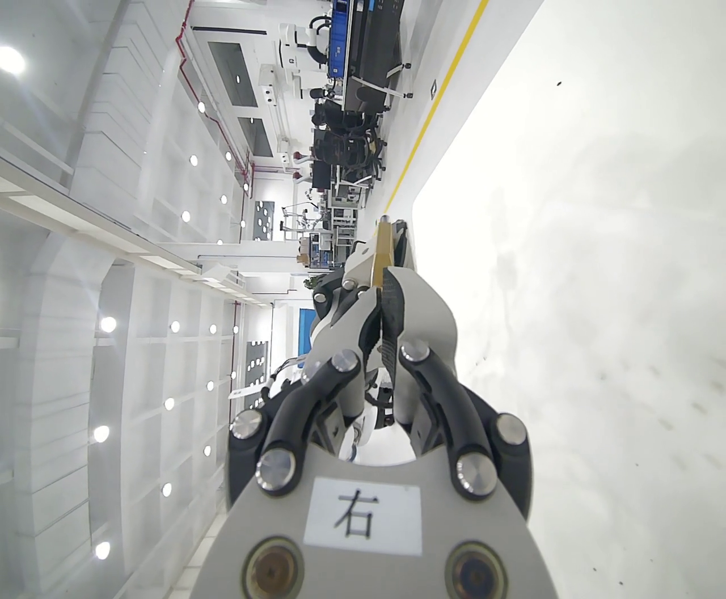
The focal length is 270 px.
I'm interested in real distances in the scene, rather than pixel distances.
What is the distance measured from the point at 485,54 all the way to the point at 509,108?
172.1 cm

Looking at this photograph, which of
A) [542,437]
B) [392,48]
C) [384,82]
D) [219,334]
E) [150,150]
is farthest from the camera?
[219,334]

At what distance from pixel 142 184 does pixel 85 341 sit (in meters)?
1.993

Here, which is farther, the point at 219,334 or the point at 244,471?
the point at 219,334

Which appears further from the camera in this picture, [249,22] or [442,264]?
[249,22]

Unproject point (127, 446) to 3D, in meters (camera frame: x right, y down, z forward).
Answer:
(-2.958, 2.019, 3.071)

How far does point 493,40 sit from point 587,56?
175.3 cm

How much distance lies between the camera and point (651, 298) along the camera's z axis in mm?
166

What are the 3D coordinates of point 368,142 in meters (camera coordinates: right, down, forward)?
(0.029, -2.063, 3.957)

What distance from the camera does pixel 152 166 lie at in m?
3.389

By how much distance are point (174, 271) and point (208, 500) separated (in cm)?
406.7

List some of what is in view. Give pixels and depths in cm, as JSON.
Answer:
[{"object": "key", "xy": [382, 253], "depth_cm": 15.5}]

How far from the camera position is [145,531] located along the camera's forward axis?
3.105 metres

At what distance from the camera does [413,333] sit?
9.7cm

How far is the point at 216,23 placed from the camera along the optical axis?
12.551 feet

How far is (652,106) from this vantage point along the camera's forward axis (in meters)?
0.157

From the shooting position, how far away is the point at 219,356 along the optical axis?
5.468 m

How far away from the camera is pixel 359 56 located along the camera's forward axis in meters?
2.592
